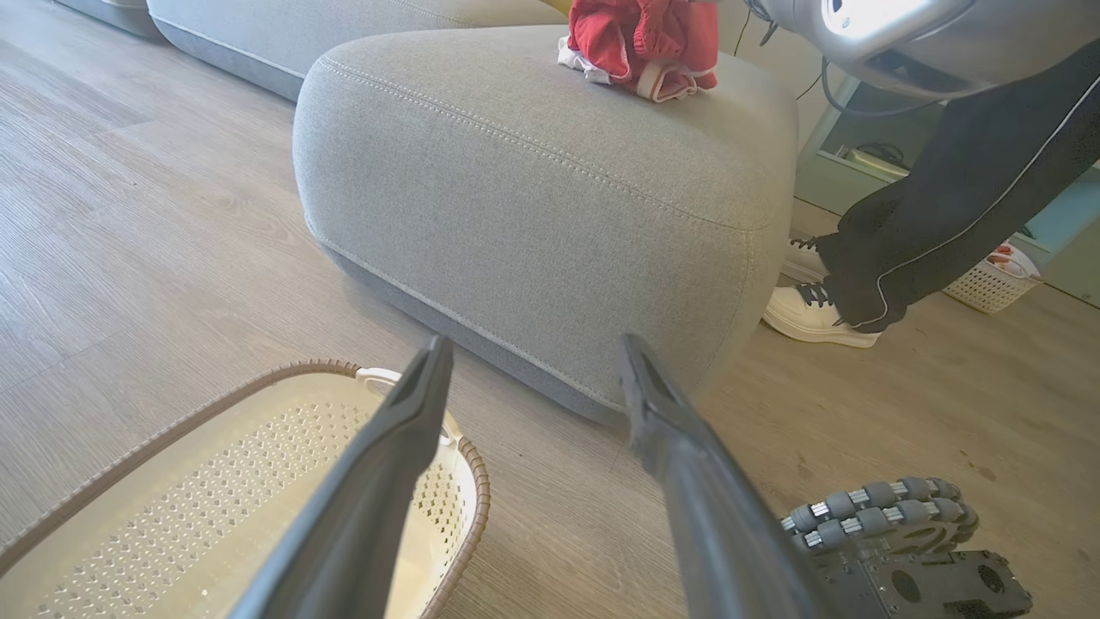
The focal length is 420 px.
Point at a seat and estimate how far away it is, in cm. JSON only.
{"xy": [532, 198], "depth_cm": 38.8}
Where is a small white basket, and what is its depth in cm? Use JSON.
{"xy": [988, 288], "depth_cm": 108.4}
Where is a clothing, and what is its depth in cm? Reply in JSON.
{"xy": [644, 39], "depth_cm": 39.4}
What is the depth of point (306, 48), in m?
0.940
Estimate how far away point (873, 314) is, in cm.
76.7
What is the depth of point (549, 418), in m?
0.569
